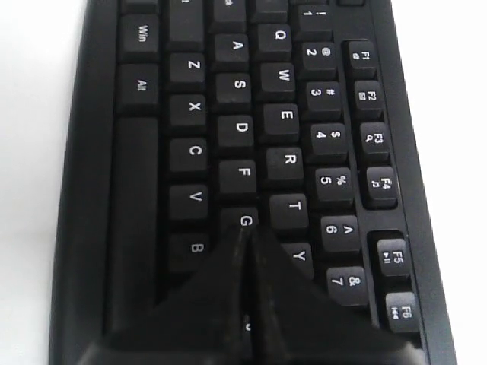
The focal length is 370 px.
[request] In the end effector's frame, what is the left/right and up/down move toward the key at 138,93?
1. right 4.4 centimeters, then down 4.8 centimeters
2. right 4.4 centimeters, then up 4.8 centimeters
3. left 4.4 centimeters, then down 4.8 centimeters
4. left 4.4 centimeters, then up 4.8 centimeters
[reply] 4
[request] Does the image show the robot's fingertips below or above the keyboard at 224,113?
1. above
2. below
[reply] 2
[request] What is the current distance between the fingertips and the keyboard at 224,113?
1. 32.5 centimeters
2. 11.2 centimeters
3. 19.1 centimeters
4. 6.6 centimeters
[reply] 4
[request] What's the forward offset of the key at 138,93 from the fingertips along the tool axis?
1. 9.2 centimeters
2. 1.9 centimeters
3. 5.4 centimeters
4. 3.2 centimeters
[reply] 3
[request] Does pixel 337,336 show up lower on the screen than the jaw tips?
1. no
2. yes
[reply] 2
